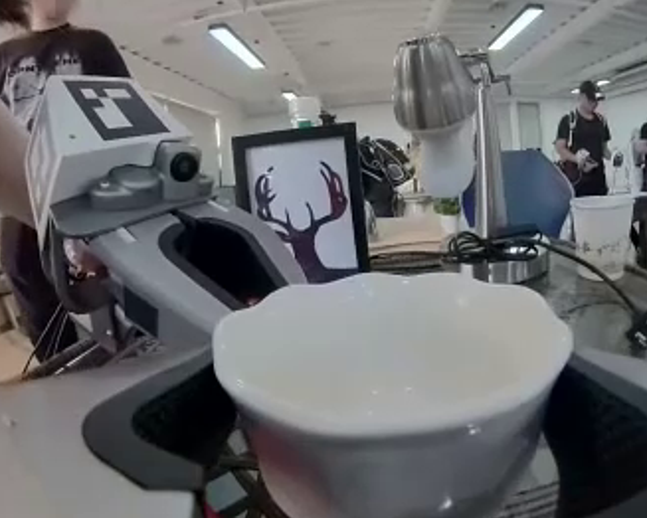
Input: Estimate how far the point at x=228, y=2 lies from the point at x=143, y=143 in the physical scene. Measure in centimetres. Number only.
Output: 311.5
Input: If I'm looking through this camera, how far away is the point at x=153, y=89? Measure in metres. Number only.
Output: 3.655
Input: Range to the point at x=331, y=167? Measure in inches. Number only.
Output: 13.1
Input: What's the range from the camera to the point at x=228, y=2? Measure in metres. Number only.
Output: 2.163
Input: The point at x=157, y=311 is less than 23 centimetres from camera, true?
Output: yep
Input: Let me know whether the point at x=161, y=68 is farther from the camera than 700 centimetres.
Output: nope
